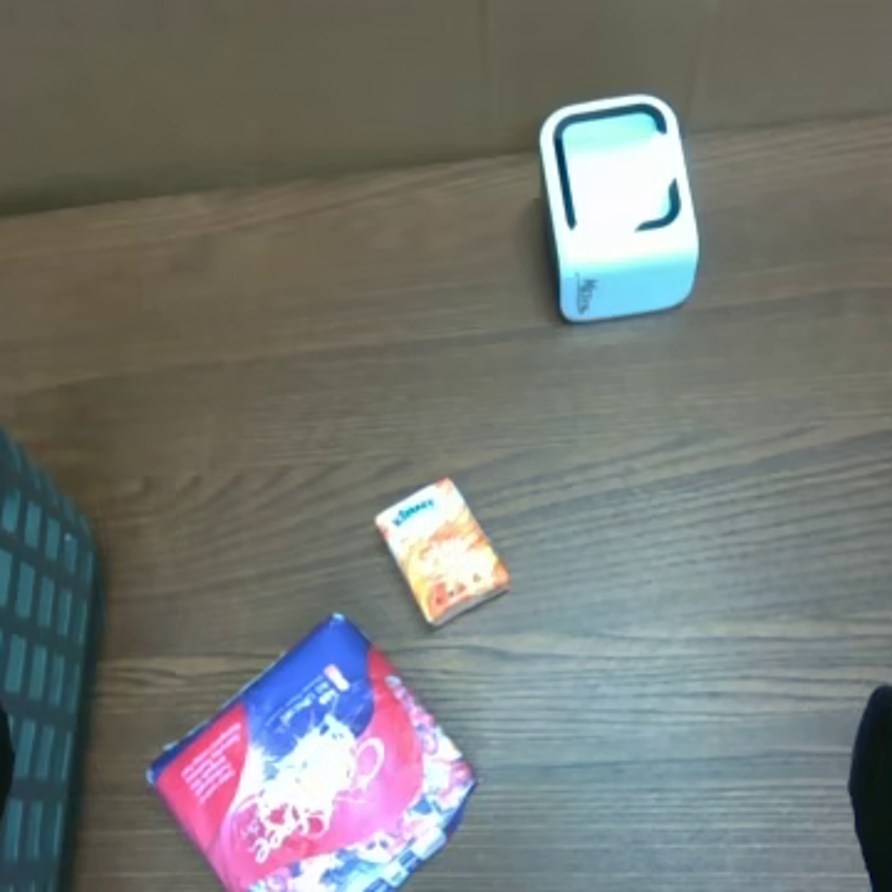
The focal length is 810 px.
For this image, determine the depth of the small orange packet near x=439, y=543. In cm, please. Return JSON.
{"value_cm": 47.5}
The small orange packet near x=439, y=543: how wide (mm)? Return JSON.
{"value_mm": 54}
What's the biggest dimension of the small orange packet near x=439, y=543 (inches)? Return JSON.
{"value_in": 3.0}
